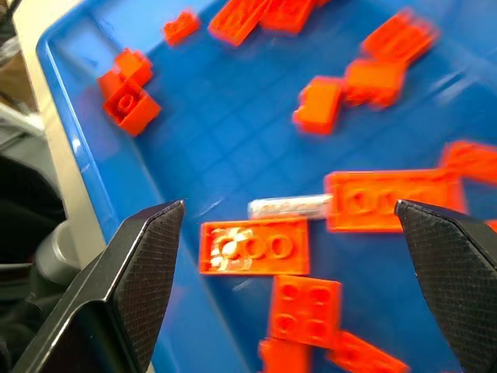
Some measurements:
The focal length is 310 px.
The long orange brick length? Roughly is fine. -> 6 centimeters.
What's the actual width across the long orange brick? Roughly is fine. -> 3 centimeters.
dist the long orange brick to the battery? Roughly is fine. -> 3 centimeters.
From this vantage point, how far off is the long orange brick? Roughly is fine. -> 17 centimeters.
